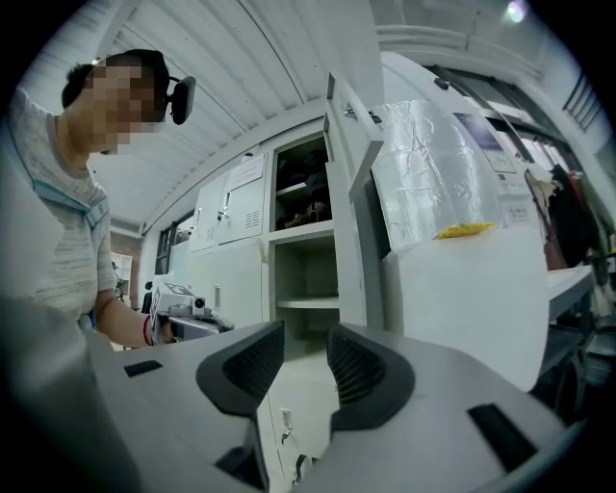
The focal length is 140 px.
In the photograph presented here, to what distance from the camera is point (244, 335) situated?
0.08m

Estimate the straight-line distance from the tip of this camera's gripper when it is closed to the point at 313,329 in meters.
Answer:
0.74

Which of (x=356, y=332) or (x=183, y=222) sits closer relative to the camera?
(x=356, y=332)

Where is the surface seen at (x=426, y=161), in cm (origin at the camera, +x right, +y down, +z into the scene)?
(41.0, -30.0, 35.6)

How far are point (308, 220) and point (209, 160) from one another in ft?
6.84

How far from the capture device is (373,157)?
19.3 centimetres

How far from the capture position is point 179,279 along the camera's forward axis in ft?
7.22

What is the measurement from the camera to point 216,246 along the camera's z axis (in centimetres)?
61.6

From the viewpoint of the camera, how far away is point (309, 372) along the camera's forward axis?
38.4 centimetres

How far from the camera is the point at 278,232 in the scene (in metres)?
0.48

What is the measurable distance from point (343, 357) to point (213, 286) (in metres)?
0.66

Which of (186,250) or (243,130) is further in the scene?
(186,250)

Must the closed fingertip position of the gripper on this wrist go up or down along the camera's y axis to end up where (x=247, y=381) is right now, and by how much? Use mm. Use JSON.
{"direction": "down", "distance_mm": 18}

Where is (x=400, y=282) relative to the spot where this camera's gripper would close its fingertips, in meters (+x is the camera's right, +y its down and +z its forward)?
(0.229, 0.020, 0.189)

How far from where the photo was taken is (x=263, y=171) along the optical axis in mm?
581

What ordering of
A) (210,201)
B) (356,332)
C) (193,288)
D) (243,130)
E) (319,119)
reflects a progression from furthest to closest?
1. (243,130)
2. (319,119)
3. (210,201)
4. (193,288)
5. (356,332)

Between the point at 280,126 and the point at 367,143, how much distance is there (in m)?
1.53

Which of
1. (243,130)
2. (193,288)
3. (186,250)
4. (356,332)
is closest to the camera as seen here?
(356,332)

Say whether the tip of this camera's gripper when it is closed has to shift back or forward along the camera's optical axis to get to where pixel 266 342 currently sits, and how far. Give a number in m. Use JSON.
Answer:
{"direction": "back", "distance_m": 0.024}

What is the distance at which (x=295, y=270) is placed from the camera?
2.305ft

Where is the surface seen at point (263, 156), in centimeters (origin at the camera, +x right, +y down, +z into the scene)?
(-19.4, -44.8, 60.6)

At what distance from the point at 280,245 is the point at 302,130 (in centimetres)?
130.1

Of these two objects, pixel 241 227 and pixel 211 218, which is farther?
pixel 211 218

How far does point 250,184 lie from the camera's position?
0.60 metres

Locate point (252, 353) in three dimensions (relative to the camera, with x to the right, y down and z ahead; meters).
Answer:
(-0.028, 0.056, 0.068)

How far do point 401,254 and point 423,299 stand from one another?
114 mm

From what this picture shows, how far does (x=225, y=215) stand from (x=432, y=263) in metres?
0.77
